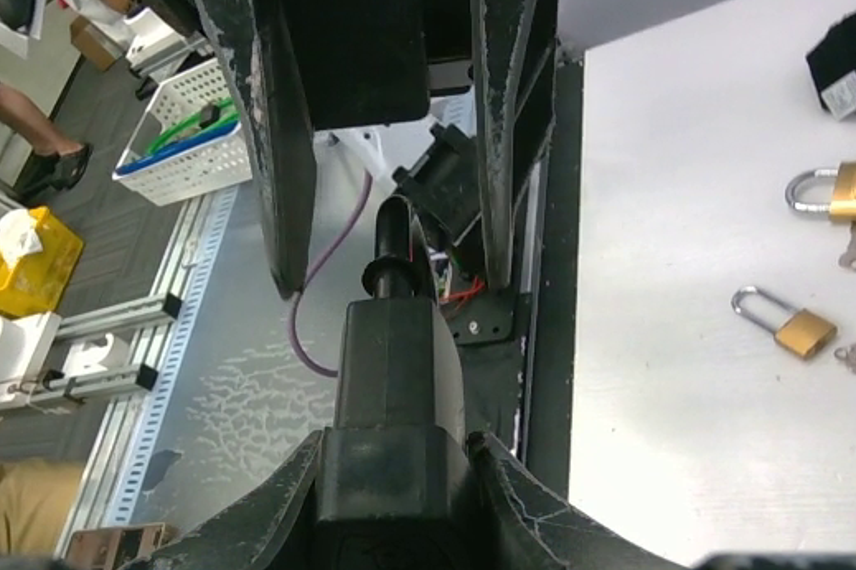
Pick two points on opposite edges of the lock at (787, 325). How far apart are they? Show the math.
True span ≈ 7.4 cm
Opposite edges: (733, 298), (824, 344)
Span in pixels = √((824 − 733)² + (344 − 298)²) = 102 px
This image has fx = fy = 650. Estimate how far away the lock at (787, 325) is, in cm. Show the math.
Distance from the camera = focal length × true span ÷ span in pixels = 650 × 7.4 ÷ 102 = 47.2 cm
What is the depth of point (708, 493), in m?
0.44
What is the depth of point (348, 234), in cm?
76.0
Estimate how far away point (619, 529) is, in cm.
46.0
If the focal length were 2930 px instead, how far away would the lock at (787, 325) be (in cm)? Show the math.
Distance from the camera = focal length × true span ÷ span in pixels = 2930 × 7.4 ÷ 102 = 212.6 cm
